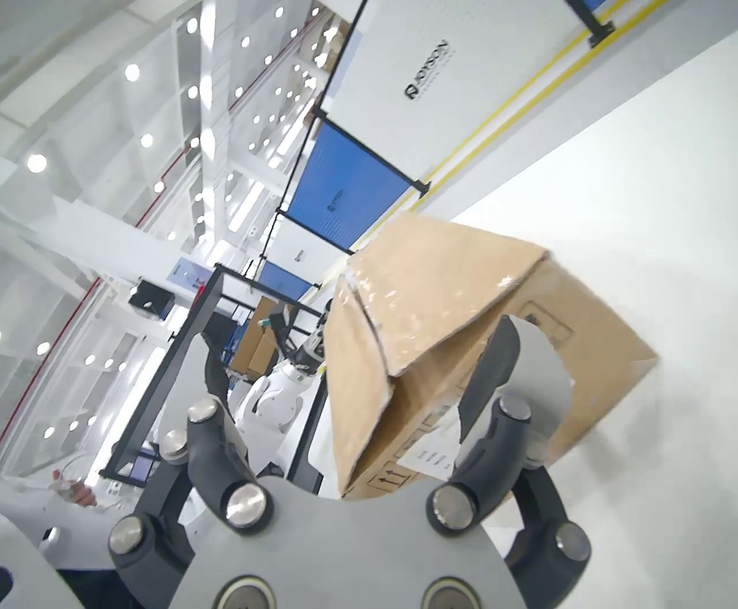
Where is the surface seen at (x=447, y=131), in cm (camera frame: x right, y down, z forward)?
(69.6, -138.1, 205.8)

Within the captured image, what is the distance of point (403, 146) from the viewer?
2.25 m

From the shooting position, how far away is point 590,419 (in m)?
0.23

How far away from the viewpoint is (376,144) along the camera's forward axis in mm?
2268

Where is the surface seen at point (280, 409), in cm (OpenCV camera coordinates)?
(-15.0, 19.5, 54.2)

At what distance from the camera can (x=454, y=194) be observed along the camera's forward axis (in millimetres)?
2024

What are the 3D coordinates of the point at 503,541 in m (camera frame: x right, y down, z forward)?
(0.141, 0.221, 0.258)

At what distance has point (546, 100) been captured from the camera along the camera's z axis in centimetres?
151.9

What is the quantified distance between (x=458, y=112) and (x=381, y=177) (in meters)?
0.83

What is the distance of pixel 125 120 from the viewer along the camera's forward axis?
367.5cm

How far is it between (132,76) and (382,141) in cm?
384.3

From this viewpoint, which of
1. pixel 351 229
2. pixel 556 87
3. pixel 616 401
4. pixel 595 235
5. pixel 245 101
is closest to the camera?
pixel 616 401

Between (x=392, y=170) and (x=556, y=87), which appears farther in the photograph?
(x=392, y=170)

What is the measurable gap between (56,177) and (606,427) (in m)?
5.17

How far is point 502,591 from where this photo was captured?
0.05 m

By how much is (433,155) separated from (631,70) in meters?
1.38

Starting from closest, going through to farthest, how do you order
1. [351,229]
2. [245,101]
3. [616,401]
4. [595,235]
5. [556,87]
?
[616,401] → [595,235] → [556,87] → [351,229] → [245,101]

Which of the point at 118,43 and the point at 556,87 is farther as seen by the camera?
the point at 118,43

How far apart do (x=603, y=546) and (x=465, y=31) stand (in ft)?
7.48

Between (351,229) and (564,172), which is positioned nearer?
(564,172)

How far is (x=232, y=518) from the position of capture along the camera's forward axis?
0.174 feet

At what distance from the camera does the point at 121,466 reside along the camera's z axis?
2.541 ft

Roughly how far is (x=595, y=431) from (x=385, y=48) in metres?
2.27
